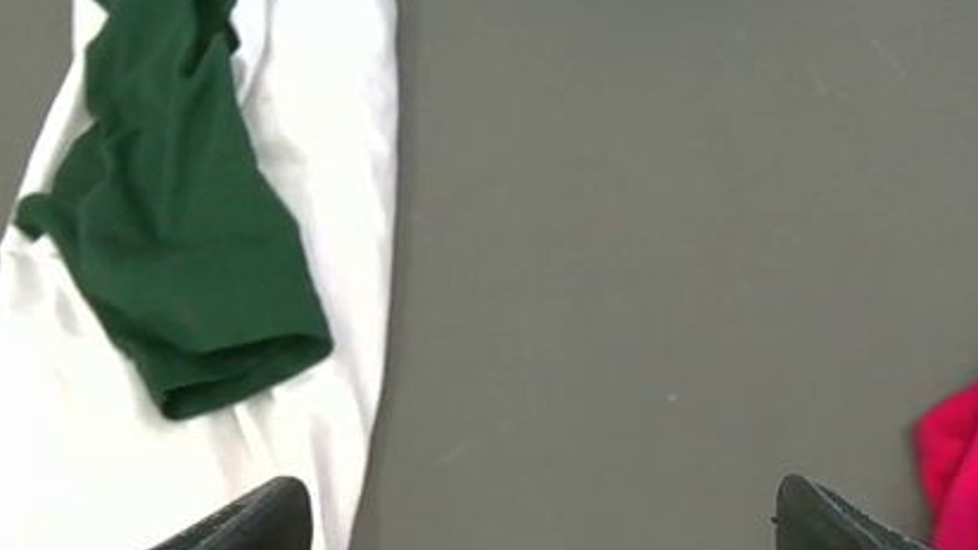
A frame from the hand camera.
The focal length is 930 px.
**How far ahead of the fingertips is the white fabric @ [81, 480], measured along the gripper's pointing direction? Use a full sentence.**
Projected onto the approach axis, the distance from the fingertips to the white fabric @ [81, 480] comes to 12.2 cm.

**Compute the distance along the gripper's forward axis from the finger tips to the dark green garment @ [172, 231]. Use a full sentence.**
Only counting the approach direction, the dark green garment is forward of the fingertip plane by 22.1 cm.

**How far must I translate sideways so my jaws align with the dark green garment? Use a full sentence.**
To line the gripper up with the dark green garment, it needs to move 16.4 cm left.

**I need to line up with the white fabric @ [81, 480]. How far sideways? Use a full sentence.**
The arm's lateral step to align the jaws with the white fabric @ [81, 480] is 18.7 cm left.

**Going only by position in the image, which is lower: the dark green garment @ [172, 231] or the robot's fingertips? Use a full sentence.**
In the image, the robot's fingertips appear lower than the dark green garment @ [172, 231].

